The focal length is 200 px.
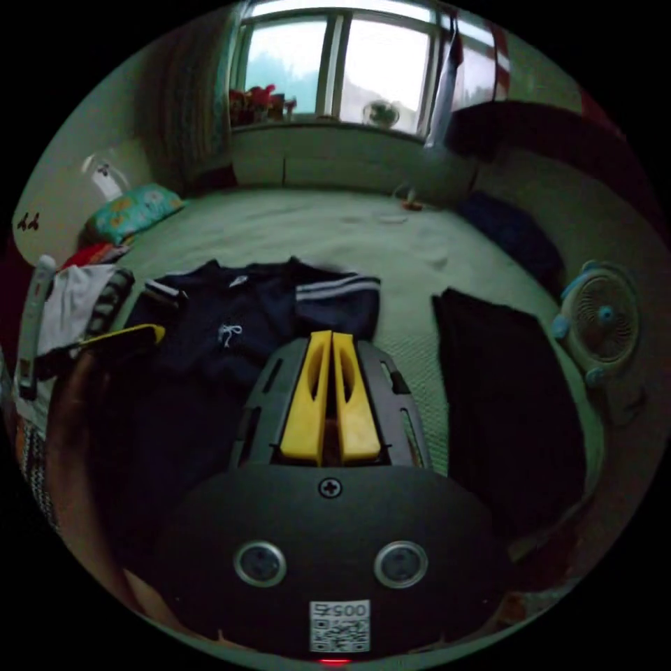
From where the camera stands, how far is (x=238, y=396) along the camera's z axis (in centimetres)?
22.1

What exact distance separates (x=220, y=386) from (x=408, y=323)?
0.300 metres

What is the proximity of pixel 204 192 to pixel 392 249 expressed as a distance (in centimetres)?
156.9

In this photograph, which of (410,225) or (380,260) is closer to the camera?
(380,260)

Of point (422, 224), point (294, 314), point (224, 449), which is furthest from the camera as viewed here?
point (422, 224)

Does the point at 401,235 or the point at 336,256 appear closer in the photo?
the point at 336,256

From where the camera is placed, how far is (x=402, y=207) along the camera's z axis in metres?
0.876

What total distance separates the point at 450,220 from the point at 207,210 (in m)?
1.295

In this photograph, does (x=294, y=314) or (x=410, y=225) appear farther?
(x=410, y=225)

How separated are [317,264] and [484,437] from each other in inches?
16.72

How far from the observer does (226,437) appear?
18.9cm

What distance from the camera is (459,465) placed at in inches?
6.77

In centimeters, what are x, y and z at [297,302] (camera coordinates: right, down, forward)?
(-6.6, -6.0, 30.9)

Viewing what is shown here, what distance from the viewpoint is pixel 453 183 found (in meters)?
1.046

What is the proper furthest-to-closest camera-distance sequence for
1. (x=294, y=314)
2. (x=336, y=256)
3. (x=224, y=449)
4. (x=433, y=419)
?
(x=336, y=256), (x=294, y=314), (x=433, y=419), (x=224, y=449)

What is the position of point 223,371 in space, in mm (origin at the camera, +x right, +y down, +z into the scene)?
(-158, 43, 240)

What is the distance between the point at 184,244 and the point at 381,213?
0.786 meters

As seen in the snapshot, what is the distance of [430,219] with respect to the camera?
0.804 metres

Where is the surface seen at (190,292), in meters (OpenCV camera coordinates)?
(-0.295, -0.095, 0.318)

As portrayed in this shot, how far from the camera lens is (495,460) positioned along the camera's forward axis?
0.502ft

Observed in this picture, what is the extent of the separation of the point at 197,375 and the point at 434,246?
0.717 meters

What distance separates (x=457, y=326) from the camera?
0.892 ft

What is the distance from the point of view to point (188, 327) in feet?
0.905
